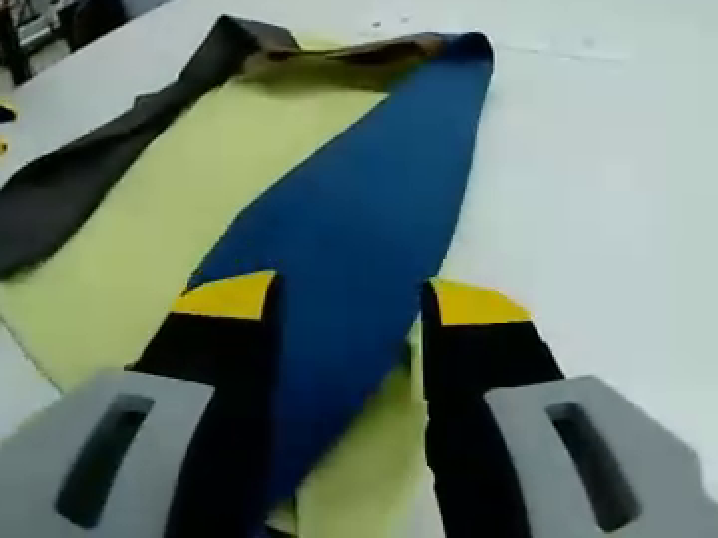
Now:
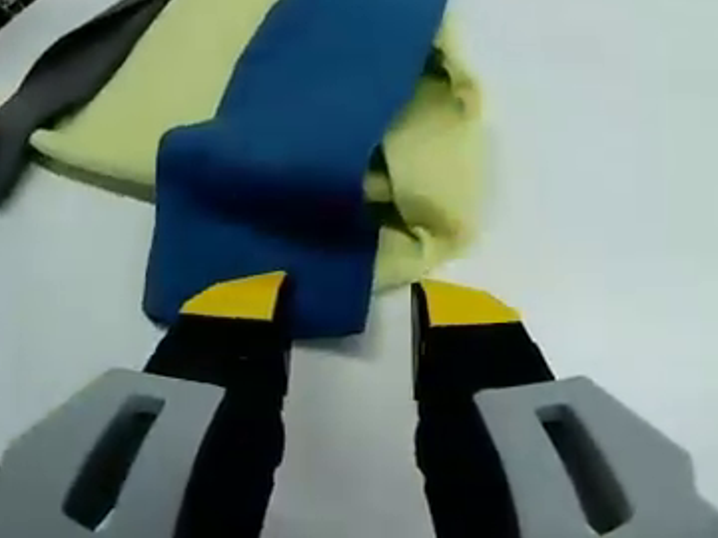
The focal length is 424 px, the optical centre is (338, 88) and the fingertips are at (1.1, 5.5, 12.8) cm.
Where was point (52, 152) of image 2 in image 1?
[7, 317]
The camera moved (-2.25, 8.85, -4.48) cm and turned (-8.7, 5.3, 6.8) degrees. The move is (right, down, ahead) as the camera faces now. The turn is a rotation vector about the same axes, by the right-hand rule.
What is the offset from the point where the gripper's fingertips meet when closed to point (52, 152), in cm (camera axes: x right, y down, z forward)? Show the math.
In image 1: (7, 317)
Lens distortion: too large to triangulate
Estimated depth ≈ 20.8 cm
Right of the camera ≈ -17.0 cm
Down from the camera ≈ 3.8 cm
From the fingertips = (right, down, depth) - fingertips = (-17.0, 3.8, 20.8) - (1.1, 5.5, 12.8) = (-18.1, -1.7, 8.0) cm
Is that point where the fingertips would close? no
